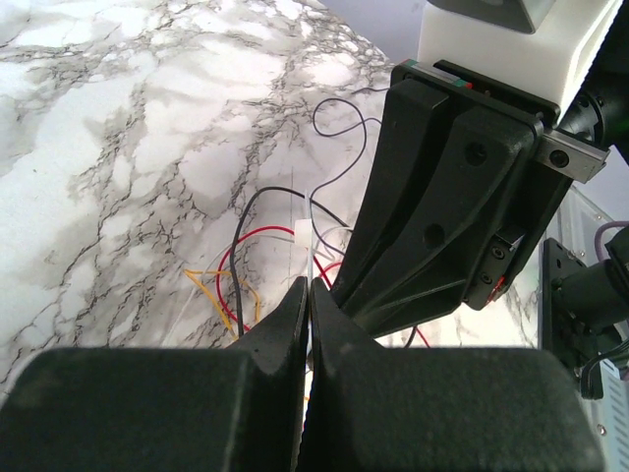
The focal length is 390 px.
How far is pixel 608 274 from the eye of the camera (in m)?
0.377

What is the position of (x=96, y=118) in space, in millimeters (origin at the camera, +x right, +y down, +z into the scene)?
(-158, -86, 277)

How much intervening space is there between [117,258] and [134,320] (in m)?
0.041

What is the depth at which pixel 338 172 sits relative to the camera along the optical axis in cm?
37.3

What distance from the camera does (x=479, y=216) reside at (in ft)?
0.484

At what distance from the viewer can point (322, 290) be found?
0.425 ft

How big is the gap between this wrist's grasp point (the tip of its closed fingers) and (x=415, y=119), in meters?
0.074

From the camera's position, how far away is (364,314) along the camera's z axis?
0.540 feet

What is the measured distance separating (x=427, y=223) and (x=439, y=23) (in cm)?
7.2

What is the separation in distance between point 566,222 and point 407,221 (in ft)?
1.732

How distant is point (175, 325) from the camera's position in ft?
0.744

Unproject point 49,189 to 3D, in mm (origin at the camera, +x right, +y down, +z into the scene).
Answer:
(-163, -30, 235)

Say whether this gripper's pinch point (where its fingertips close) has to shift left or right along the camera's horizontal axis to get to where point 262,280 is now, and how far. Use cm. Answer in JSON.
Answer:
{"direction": "left", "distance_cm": 3.0}

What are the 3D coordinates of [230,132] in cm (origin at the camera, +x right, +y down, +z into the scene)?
(-7.3, -9.1, 33.4)

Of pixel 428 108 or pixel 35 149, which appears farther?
pixel 35 149

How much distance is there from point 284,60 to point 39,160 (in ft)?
0.929

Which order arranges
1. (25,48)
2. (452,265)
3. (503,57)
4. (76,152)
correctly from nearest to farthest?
(503,57), (452,265), (76,152), (25,48)

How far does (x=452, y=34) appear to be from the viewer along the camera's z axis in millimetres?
134

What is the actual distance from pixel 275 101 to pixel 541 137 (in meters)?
0.304

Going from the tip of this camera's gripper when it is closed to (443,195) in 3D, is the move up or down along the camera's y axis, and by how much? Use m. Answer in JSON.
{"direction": "up", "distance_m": 0.033}

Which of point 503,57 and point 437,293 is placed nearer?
point 503,57

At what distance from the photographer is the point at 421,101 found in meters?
0.132

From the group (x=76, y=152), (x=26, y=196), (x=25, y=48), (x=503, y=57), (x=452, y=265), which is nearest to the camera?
(x=503, y=57)

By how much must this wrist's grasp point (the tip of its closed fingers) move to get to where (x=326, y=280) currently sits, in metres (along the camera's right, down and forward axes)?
(0.016, 0.015, 0.147)

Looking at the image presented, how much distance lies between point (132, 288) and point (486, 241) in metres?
0.194

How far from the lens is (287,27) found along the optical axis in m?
0.479

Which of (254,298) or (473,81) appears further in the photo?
(254,298)
